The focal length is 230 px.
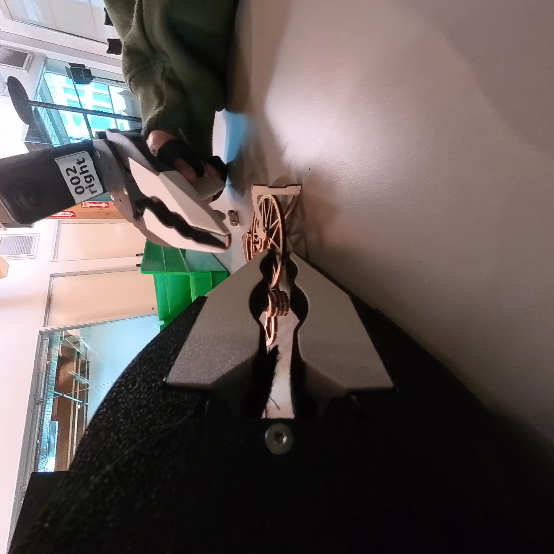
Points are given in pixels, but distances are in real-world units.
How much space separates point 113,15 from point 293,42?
183 millimetres

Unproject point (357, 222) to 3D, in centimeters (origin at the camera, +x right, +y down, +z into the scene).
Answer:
(3.6, -2.4, 10.3)

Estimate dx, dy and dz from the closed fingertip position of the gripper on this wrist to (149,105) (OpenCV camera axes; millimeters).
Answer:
(-121, -148, 70)

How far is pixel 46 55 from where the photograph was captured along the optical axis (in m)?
4.385

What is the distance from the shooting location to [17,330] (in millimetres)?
3209

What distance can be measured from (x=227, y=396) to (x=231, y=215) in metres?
0.218

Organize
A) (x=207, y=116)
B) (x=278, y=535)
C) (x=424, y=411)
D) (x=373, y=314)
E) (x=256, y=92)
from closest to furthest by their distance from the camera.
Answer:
(x=278, y=535)
(x=424, y=411)
(x=373, y=314)
(x=256, y=92)
(x=207, y=116)

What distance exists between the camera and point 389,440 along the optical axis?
0.162 feet

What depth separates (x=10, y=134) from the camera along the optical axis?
3.427 metres

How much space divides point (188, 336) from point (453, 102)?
4.20 inches

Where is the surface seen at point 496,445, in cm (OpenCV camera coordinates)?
(6.1, 4.7, 6.5)

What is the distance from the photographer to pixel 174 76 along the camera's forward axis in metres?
0.209

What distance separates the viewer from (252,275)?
10.9 centimetres

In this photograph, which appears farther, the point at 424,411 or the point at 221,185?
the point at 221,185

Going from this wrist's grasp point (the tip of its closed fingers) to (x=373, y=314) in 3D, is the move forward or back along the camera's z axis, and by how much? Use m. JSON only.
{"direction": "back", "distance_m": 0.064}

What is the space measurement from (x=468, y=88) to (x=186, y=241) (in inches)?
6.92

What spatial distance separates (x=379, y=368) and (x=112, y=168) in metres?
0.251

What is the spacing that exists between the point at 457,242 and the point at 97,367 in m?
4.413

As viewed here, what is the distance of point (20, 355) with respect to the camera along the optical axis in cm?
308.6

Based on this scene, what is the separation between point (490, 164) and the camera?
60 mm

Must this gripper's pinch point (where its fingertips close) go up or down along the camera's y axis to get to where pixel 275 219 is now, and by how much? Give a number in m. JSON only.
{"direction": "up", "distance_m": 0.022}

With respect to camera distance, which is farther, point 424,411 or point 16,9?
point 16,9

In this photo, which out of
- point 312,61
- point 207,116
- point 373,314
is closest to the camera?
point 373,314

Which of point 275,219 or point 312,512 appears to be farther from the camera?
point 275,219

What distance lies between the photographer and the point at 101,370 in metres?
3.344

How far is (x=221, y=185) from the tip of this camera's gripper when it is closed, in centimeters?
9.7

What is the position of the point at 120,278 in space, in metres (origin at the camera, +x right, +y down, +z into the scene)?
(-2.773, 0.018, 4.117)
